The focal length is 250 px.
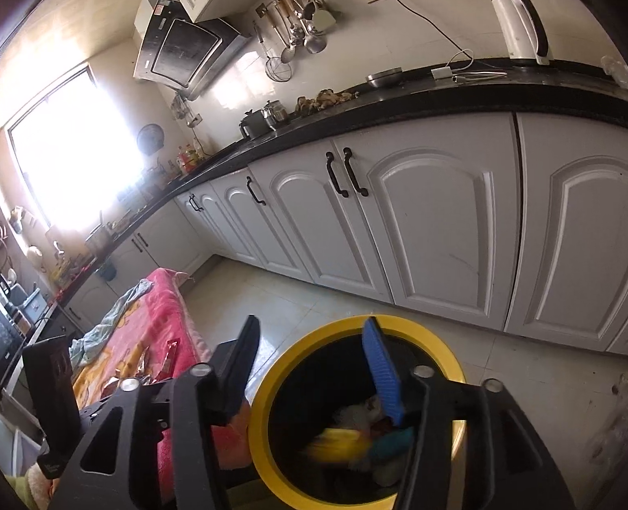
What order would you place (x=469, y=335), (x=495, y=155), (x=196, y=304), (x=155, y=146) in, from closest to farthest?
(x=495, y=155) < (x=469, y=335) < (x=196, y=304) < (x=155, y=146)

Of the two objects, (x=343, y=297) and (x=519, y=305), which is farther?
(x=343, y=297)

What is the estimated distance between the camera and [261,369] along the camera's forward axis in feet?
3.270

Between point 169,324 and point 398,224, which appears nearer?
point 169,324

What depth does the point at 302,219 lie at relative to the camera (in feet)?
2.745

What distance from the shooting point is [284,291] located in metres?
1.347

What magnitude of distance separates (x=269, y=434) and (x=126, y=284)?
1.810 m

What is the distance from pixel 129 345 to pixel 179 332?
21.4 cm

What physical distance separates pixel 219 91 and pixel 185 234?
113.1cm

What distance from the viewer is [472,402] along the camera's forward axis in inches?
2.49

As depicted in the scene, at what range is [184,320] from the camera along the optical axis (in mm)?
478

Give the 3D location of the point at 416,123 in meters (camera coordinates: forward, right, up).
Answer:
(0.379, 0.185, 0.238)

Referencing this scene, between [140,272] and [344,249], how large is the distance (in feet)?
5.250

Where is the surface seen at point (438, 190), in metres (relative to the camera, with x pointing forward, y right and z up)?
(0.448, 0.251, 0.132)

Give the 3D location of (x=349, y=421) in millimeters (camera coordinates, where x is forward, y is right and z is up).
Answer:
(368, 64, -295)

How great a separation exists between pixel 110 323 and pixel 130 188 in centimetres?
181.9

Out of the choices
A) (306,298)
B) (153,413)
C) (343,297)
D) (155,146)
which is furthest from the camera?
(155,146)

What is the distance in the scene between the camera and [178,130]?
2034 millimetres

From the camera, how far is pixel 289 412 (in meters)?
0.323

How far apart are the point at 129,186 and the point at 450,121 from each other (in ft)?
8.172

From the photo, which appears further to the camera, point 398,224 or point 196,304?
point 196,304

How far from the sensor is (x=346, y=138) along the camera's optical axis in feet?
1.650

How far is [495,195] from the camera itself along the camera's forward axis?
1.200 ft
